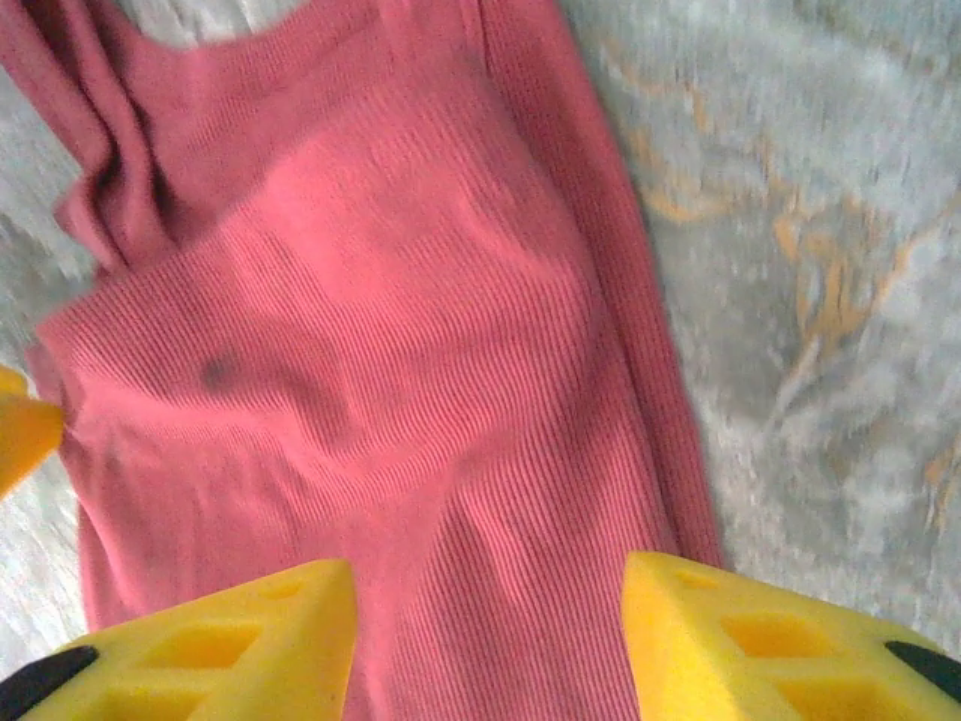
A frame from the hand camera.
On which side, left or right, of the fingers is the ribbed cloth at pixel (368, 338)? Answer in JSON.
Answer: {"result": "left"}
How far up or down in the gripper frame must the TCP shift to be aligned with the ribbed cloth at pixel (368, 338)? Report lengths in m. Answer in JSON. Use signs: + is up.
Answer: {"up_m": 0.012}
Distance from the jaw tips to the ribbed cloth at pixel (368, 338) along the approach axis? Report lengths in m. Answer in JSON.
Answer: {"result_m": 0.071}
